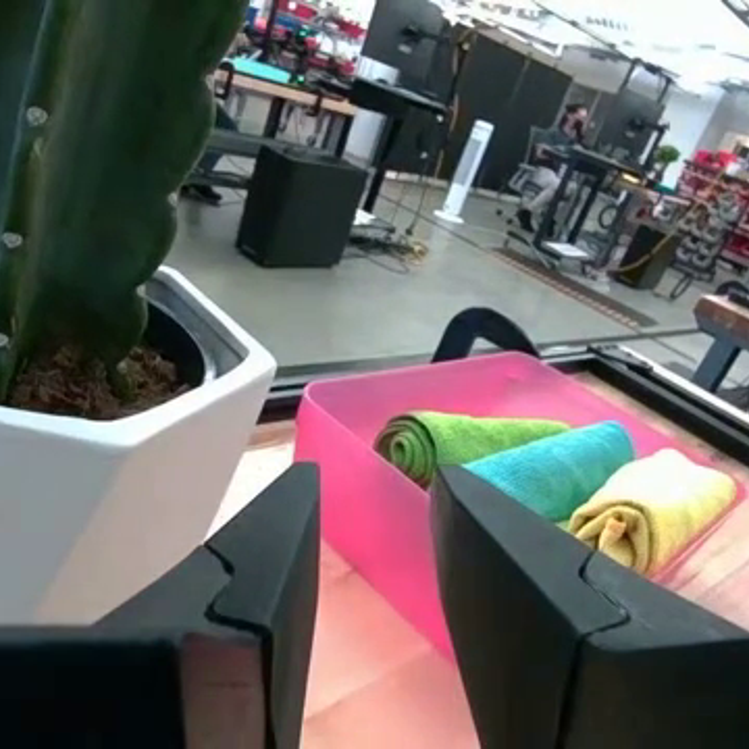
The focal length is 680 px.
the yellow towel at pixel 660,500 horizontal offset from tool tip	6 inches to the right.
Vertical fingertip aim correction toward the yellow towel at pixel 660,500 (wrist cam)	Down.
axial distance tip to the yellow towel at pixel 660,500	8 inches.
